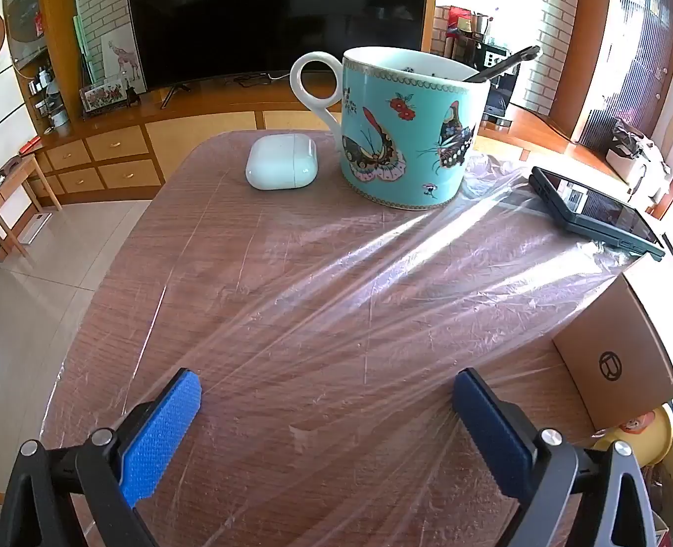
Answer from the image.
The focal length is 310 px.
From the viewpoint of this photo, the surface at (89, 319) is 12.0 cm away.
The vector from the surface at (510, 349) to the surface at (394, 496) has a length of 8.1 cm.
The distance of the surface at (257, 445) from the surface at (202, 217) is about 12.9 cm.
